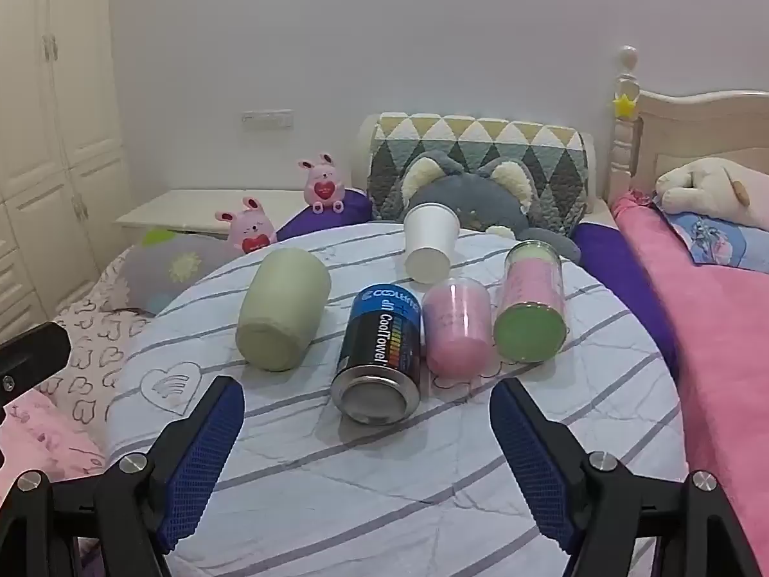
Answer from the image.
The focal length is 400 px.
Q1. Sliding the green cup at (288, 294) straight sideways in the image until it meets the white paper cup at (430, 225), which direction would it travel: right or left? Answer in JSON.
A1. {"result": "right"}

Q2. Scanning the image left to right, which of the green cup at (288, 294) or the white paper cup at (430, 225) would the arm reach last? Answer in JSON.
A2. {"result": "the white paper cup"}

